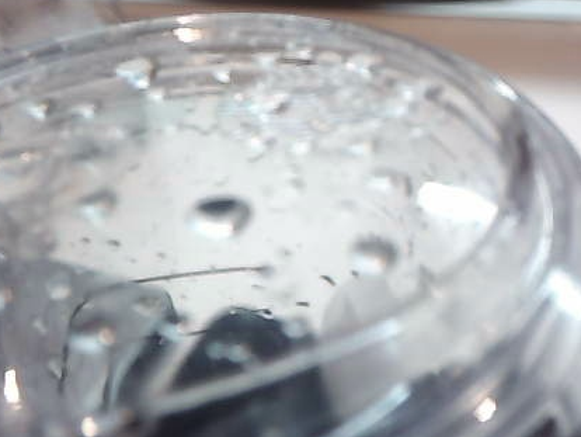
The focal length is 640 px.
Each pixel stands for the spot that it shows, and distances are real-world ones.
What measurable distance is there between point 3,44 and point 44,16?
38 millimetres

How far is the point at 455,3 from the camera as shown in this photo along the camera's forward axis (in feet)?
1.71

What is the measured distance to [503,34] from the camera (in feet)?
1.60

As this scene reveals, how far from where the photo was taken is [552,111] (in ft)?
1.28

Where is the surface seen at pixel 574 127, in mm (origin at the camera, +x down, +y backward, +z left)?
(-53, -374, -164)

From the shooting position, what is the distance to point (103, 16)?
1.195 ft

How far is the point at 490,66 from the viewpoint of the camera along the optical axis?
451 millimetres

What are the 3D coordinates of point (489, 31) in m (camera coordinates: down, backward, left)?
(-0.143, -0.495, -0.152)

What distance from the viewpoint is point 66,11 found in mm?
347

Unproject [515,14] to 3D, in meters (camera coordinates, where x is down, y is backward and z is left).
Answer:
(-0.160, -0.511, -0.178)

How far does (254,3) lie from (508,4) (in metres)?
0.23

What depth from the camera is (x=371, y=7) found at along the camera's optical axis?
1.824 ft

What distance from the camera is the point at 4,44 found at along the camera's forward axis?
36.2 cm

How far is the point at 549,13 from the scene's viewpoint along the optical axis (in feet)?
1.63
